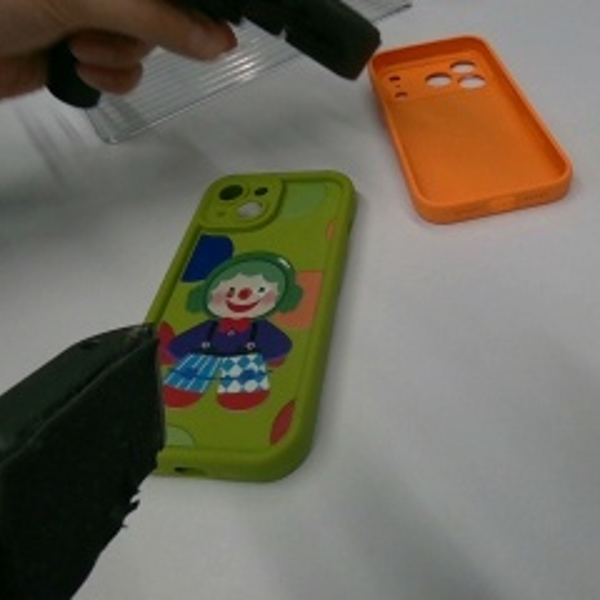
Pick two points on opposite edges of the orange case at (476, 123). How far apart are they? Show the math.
Actual size ~ 7.4 cm
Opposite edges: (398, 151), (528, 105)
Apparent size = sqrt((528 - 398)**2 + (151 - 105)**2) = 138 px
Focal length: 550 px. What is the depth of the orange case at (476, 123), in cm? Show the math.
Depth = focal length * actual size / apparent size = 550 * 7.4 / 138 = 29.5 cm
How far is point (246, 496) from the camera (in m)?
0.180
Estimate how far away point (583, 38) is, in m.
0.348
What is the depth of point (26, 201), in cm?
30.9
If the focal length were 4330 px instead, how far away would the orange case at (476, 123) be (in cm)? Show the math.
Depth = focal length * actual size / apparent size = 4330 * 7.4 / 138 = 232.2 cm
